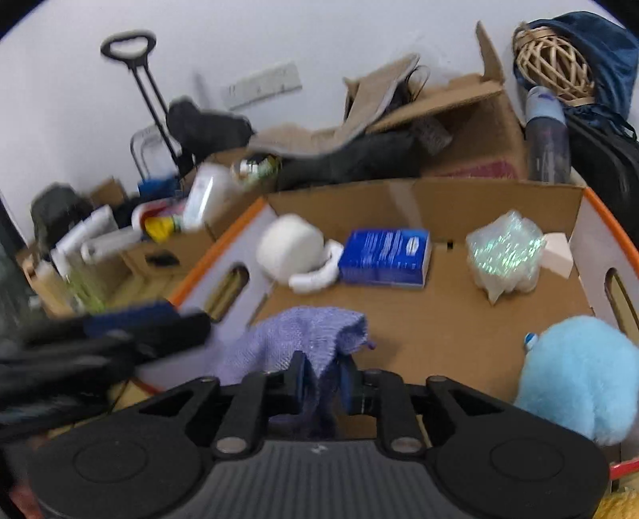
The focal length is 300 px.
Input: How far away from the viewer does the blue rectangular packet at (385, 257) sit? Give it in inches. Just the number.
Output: 9.5
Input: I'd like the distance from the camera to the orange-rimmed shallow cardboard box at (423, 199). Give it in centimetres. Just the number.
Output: 24.9
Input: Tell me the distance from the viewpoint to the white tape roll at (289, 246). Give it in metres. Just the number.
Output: 0.251
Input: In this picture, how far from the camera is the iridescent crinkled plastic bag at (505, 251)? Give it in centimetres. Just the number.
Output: 17.8
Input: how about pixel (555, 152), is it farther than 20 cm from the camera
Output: Yes
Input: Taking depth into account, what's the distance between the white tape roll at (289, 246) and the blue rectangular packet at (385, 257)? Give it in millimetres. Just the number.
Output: 81
